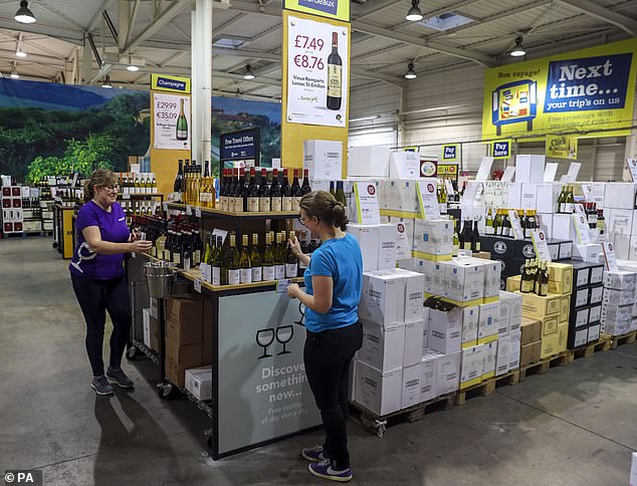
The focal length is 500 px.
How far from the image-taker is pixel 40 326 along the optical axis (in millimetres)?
5559

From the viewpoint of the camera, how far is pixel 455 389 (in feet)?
12.2

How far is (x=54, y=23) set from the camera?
11508 mm

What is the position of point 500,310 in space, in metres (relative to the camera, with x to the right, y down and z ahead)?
(1.43, 0.53, 3.96)

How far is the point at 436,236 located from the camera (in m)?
3.79

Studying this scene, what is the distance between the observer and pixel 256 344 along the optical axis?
9.73 ft

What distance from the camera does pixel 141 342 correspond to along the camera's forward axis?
14.7 ft

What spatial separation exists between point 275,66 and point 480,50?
5864 mm

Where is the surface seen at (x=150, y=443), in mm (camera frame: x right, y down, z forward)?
(-1030, 1227, 3082)

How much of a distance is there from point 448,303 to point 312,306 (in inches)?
64.1

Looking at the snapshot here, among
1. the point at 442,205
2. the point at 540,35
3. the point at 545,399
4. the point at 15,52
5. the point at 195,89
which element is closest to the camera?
the point at 545,399

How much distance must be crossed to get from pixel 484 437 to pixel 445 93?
12428mm

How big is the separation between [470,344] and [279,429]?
1.58 metres

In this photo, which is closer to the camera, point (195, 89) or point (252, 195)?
point (252, 195)

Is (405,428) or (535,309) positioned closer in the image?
(405,428)

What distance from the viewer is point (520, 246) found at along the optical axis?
509 cm

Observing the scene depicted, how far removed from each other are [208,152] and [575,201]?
4.76 metres

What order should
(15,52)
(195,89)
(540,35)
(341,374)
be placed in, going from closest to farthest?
(341,374) → (195,89) → (540,35) → (15,52)

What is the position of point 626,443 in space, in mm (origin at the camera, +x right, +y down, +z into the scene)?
(1998, 1300, 3268)

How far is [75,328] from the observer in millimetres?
5504

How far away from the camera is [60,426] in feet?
10.8

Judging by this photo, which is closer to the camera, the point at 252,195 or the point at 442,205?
the point at 252,195

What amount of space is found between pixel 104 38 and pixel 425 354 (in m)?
10.6
